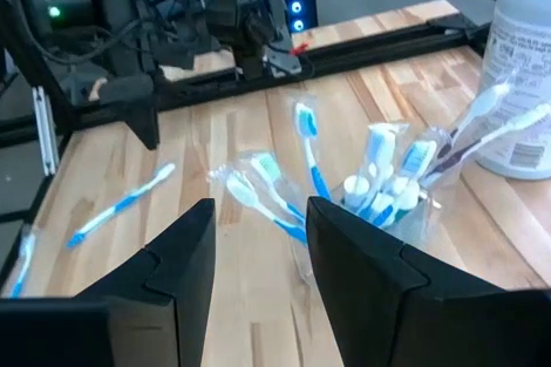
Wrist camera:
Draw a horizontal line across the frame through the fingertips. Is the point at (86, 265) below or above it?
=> below
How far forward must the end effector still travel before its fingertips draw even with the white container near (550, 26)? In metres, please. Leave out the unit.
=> 0.241
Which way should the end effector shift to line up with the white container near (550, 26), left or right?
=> right
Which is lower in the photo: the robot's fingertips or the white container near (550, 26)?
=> the robot's fingertips
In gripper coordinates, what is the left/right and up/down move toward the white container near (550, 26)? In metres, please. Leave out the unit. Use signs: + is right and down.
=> 0.258, -0.044
